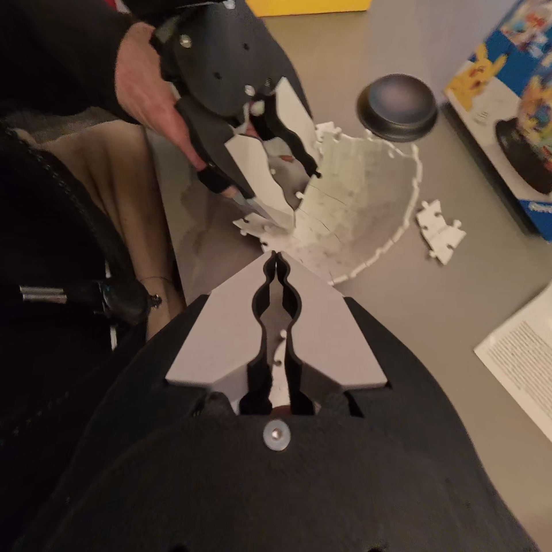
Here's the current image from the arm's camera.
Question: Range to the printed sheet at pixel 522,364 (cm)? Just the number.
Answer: 19.4

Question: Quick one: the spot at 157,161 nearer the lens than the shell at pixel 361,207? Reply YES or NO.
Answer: NO

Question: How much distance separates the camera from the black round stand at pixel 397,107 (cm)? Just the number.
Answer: 25.0

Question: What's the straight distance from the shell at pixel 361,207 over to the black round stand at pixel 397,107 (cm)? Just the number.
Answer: 15.2

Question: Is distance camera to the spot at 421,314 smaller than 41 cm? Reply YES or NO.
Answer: YES

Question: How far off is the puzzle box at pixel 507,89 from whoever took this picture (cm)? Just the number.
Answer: 20.8

